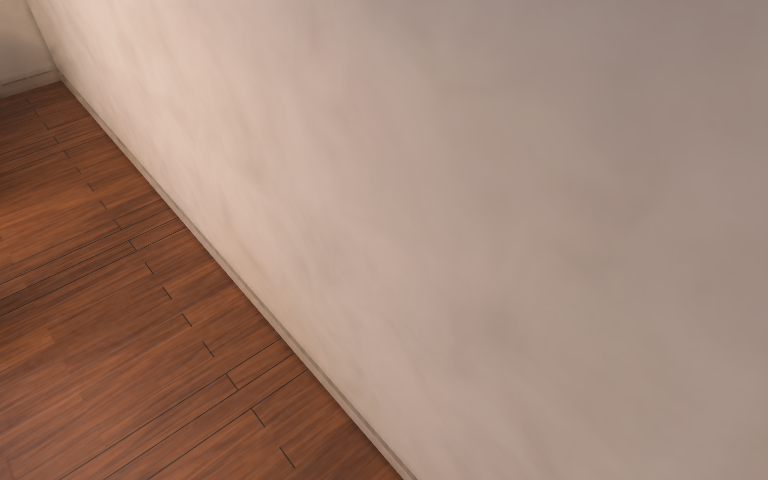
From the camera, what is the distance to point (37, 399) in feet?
8.82

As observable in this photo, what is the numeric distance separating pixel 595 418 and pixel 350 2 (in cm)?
105.5

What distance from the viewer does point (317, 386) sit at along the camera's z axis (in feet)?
9.04

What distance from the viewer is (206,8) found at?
1738 millimetres

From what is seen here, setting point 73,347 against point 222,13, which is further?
point 73,347

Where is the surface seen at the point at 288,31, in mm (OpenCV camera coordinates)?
(-254, -554, 1404)

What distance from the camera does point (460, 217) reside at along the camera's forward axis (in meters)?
1.20

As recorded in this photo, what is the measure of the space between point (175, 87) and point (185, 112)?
118 millimetres

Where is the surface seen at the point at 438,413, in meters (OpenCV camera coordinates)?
(0.187, 0.596, 1.815)

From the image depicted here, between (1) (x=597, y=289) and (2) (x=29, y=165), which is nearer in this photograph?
(1) (x=597, y=289)

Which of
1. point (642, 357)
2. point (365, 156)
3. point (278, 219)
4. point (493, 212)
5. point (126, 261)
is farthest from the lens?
point (126, 261)

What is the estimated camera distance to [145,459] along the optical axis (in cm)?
248.0

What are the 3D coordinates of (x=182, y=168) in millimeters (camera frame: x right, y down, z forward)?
(-1145, -406, 3005)

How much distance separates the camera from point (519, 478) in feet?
5.17

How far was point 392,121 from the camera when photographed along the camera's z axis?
1231mm

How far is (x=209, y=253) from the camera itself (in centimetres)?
341.6

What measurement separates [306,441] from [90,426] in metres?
1.07

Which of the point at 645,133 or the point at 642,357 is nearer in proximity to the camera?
the point at 645,133

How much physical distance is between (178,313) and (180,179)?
0.80m

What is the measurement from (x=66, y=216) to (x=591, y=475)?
3663 millimetres

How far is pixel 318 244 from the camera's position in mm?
1944

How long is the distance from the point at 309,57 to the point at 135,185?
9.826 feet

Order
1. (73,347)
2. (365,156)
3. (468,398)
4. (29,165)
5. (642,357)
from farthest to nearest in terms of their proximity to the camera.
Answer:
(29,165)
(73,347)
(468,398)
(365,156)
(642,357)
